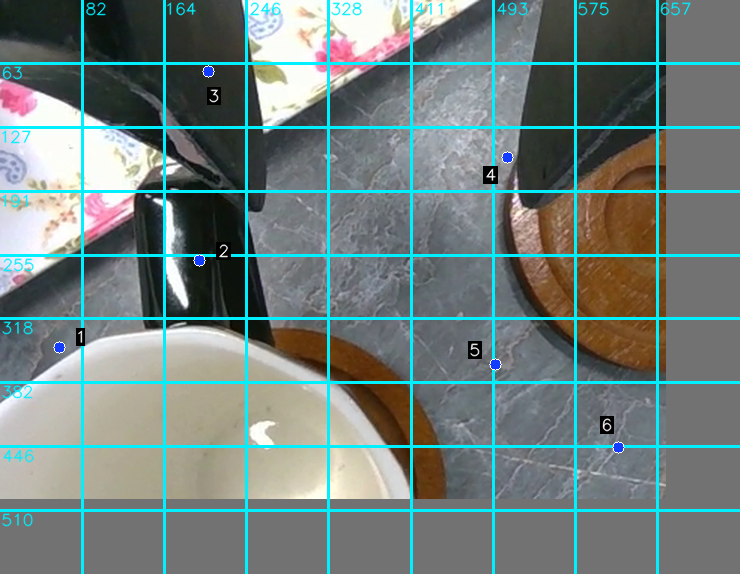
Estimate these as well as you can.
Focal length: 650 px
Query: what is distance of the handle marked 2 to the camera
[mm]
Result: 125
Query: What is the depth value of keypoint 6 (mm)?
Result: 220
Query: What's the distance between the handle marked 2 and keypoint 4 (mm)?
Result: 149
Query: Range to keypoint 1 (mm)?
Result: 235
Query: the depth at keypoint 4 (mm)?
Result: 238
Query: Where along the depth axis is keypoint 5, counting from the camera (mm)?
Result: 227
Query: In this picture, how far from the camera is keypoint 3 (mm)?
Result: 105
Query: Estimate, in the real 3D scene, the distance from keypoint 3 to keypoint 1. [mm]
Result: 163
